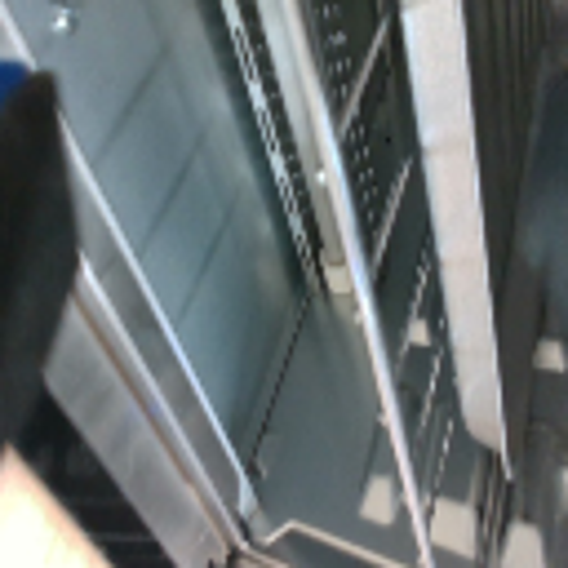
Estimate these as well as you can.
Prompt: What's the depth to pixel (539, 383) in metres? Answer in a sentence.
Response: From the viewpoint of this photo, pixel (539, 383) is 0.177 m away.

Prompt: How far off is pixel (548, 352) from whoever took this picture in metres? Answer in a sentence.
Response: Along the camera's viewing axis, pixel (548, 352) is 0.181 m out.

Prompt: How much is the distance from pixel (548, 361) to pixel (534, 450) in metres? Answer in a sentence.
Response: The estimated distance from pixel (534, 450) to pixel (548, 361) is 0.025 m.

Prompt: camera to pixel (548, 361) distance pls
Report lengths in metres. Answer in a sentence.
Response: Pixel (548, 361) appears at a camera distance of 0.180 m.

